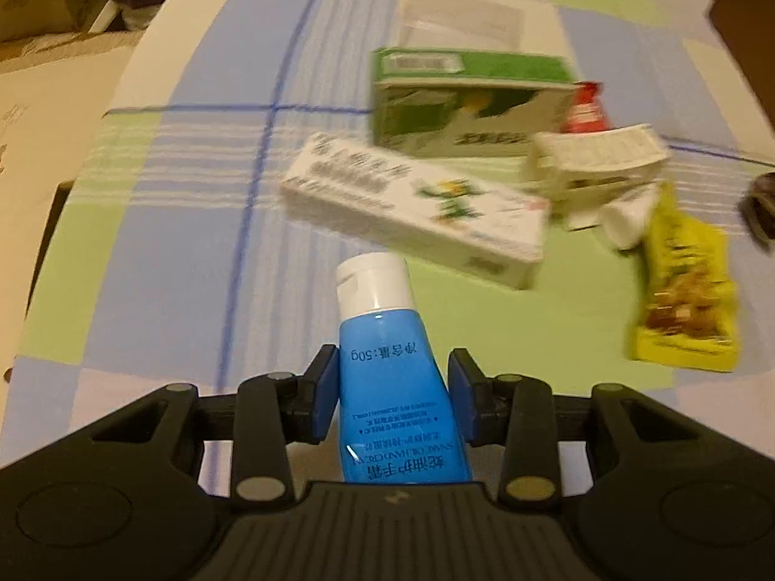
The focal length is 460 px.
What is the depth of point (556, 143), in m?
0.217
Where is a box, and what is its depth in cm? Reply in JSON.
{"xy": [419, 208], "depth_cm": 21.3}
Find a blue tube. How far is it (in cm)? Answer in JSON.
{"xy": [399, 434], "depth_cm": 12.4}
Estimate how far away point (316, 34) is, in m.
0.316
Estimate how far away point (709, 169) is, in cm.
28.9
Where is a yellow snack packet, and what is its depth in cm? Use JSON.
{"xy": [687, 328], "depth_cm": 20.6}
